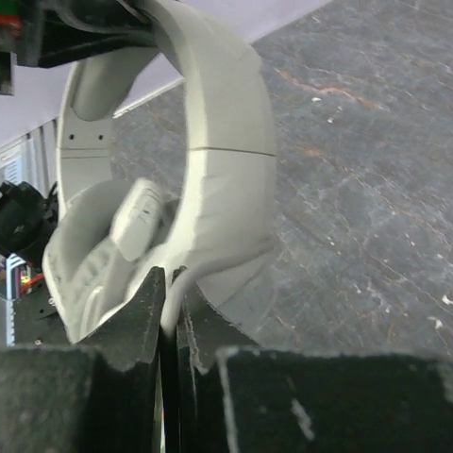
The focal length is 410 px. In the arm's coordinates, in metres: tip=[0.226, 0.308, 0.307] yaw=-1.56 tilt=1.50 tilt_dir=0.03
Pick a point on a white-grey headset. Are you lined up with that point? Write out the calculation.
White-grey headset: pixel (129, 231)
Going straight down, the gripper lands at: (282, 417)
Error right in the picture ≈ -0.015 m
Error up in the picture ≈ 0.020 m
Picture right, in the arm's axes = (cos(yaw), sin(yaw)) = (cos(-1.56), sin(-1.56)) = (0.011, -1.000)
Picture up, in the arm's axes = (-sin(yaw), cos(yaw)) = (1.000, 0.011)
Move = error right * picture right + error up * picture up = -0.015 * (0.011, -1.000) + 0.020 * (1.000, 0.011) = (0.020, 0.015) m
Target = tip + move = (0.226, 0.308) + (0.020, 0.015) = (0.246, 0.323) m
Distance to move = sqrt(0.020^2 + 0.015^2) = 0.025 m
Lined up (within 0.02 m)? 0.025 >= 0.02, so no
